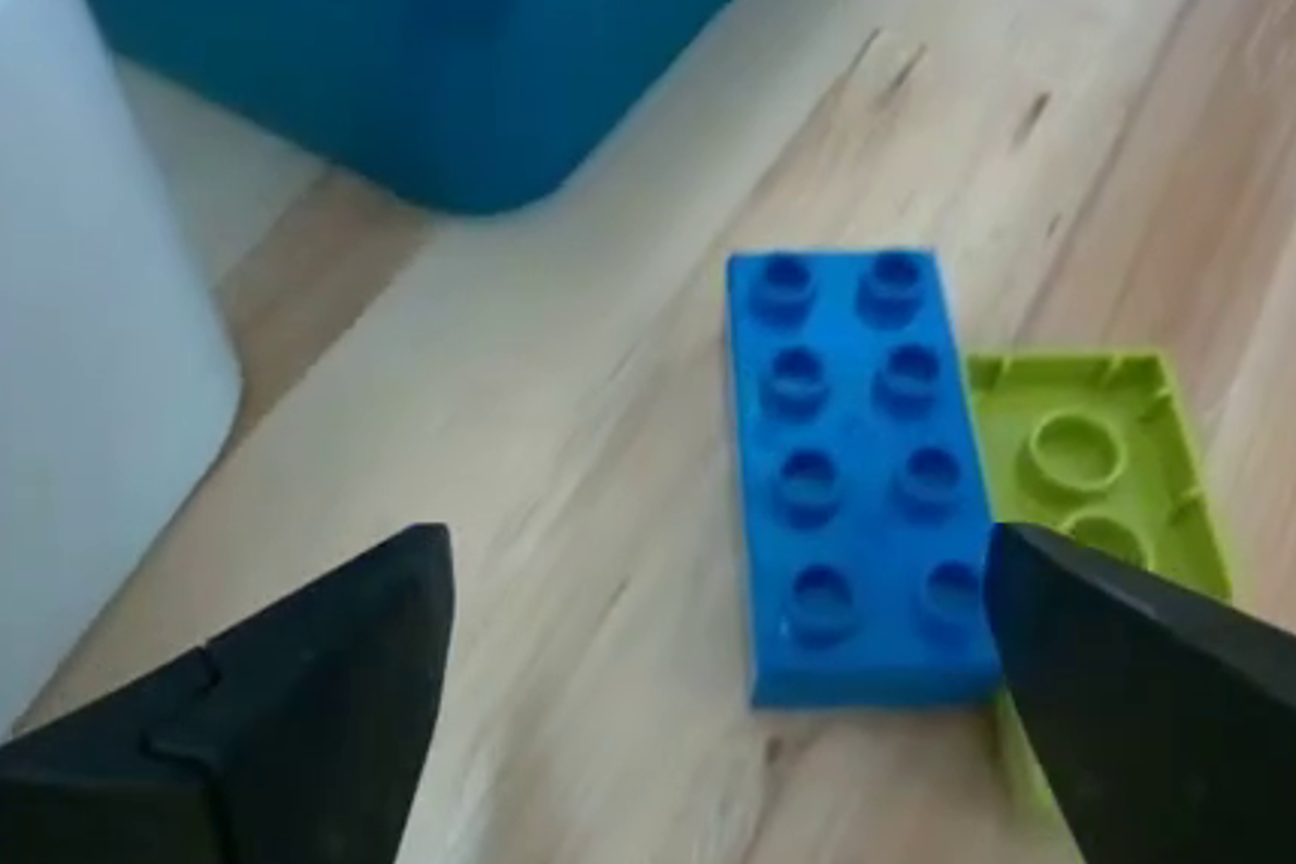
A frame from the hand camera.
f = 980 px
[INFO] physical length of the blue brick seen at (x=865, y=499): 65 mm
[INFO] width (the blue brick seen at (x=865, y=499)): 30 mm
